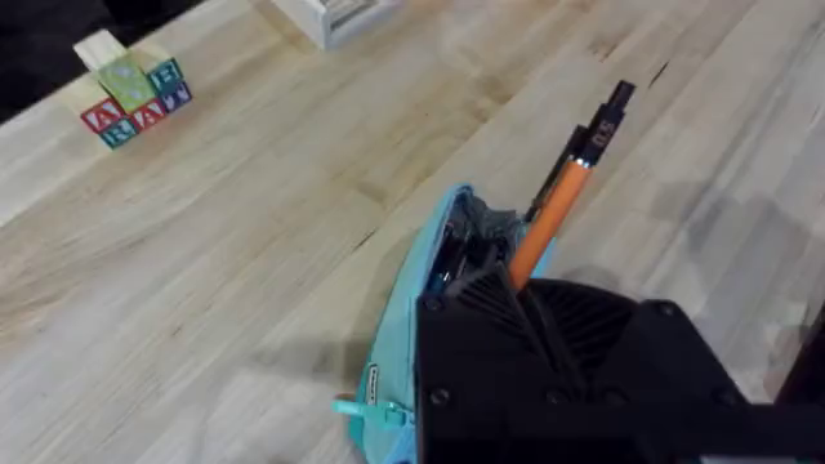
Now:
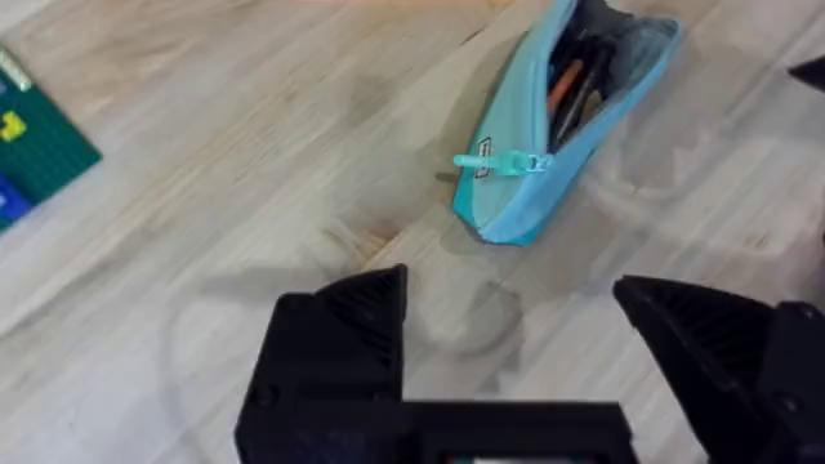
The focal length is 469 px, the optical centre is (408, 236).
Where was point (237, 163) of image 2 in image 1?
[117, 411]
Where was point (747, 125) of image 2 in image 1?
[668, 289]
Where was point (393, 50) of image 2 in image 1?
[284, 267]
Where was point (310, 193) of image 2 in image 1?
[193, 435]
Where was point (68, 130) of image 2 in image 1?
out of view
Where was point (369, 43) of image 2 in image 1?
[259, 263]
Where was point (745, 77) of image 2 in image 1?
[659, 239]
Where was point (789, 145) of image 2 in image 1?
[719, 304]
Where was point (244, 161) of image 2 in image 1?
[124, 409]
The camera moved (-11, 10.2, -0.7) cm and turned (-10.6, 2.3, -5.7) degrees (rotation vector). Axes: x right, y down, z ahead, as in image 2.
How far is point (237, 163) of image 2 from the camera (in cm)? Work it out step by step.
Same point in image 1: (117, 411)
Lens distortion: small
Without the rotation = (117, 411) rotated by (10.6, -2.3, 5.7) degrees = (93, 291)
Disparity in x = 93 - 237 = -144 px
Pixels from centre = 93 - 408 = -315 px
Depth = (focal length · move right - pixels from centre · move ahead) / disparity = (469 · (-11) - (-315) · (-0.7)) / (-144) = (-5159 - 220.5) / (-144) = -5379.5 / (-144) = 37.4 cm
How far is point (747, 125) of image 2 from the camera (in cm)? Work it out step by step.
Same point in image 1: (668, 289)
Lens distortion: small
Without the rotation = (668, 289) rotated by (10.6, -2.3, 5.7) degrees = (640, 226)
Disparity in x = 640 - 747 = -107 px
Pixels from centre = 640 - 408 = 232 px
Depth = (focal length · move right - pixels from centre · move ahead) / disparity = (469 · (-11) - 232 · (-0.7)) / (-107) = (-5159 - (-162.4)) / (-107) = -4996.6 / (-107) = 46.7 cm
